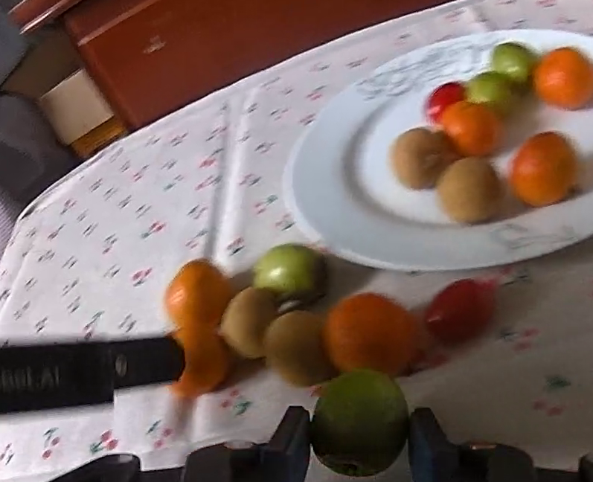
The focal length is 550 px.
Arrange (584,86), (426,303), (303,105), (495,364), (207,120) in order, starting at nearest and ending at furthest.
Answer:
(495,364) < (426,303) < (584,86) < (303,105) < (207,120)

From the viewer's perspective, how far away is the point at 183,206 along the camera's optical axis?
1.185 ft

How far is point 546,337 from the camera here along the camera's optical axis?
0.18 metres

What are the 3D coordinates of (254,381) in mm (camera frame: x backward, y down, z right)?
(-227, 59, -18)

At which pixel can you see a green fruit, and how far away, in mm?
(359,423), 130 mm

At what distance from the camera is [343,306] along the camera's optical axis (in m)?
0.20

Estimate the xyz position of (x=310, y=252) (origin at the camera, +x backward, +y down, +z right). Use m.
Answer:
(-0.237, 0.005, 0.006)

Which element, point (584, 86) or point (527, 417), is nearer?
point (527, 417)

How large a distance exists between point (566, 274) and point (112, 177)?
1.234ft

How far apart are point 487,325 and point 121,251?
251 millimetres

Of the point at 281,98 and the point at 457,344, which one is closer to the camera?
the point at 457,344

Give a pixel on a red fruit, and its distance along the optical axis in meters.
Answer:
[460, 309], 0.191 meters

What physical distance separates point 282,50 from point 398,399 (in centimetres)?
36.5

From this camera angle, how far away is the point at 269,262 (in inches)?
9.50

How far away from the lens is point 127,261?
0.34 metres

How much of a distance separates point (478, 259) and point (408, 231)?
0.134 ft

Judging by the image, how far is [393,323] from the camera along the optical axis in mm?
189

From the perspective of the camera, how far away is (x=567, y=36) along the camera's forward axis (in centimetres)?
29.1

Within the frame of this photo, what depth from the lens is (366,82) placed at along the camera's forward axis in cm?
34.3
